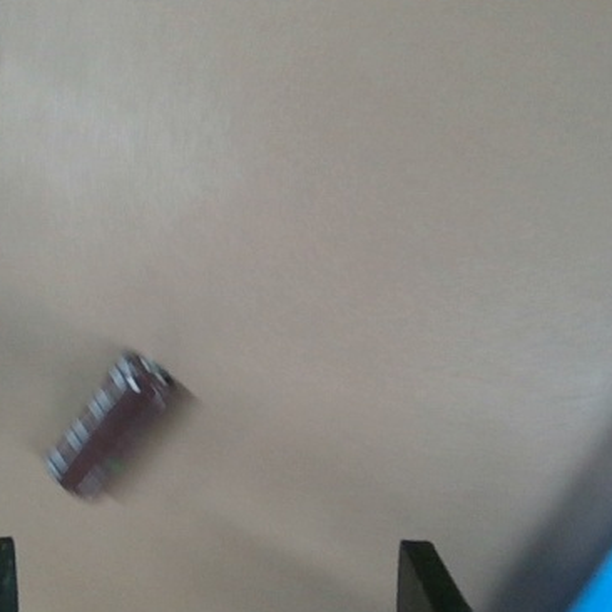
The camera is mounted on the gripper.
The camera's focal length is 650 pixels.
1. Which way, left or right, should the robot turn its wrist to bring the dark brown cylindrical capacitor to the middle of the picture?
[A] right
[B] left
B
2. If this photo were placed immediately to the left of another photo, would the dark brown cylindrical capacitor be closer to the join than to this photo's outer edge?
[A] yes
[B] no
B
